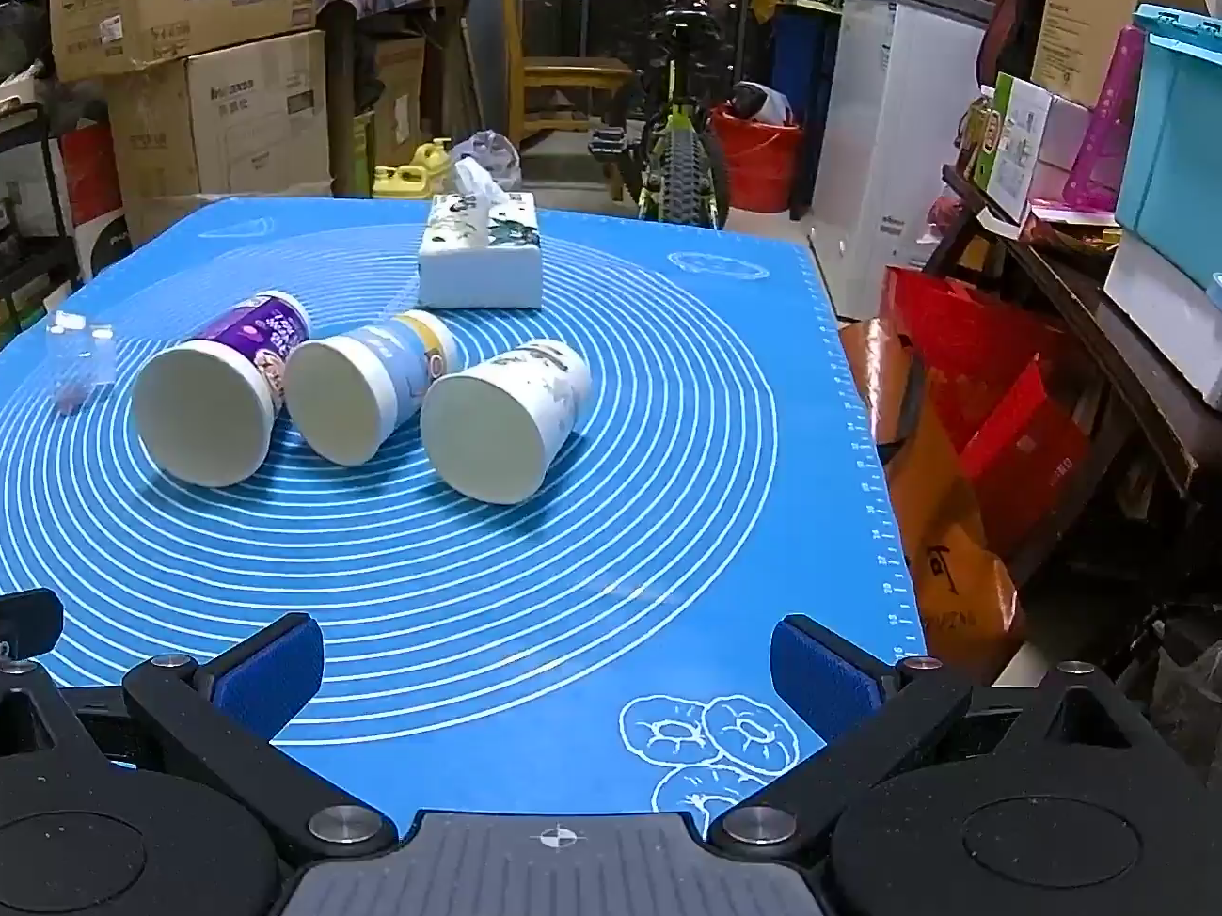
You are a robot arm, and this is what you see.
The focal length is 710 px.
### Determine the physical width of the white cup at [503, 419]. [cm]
Roughly 6.3 cm

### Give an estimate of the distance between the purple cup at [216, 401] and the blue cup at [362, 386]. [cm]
Roughly 7.4 cm

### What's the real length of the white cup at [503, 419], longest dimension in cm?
Roughly 8.9 cm

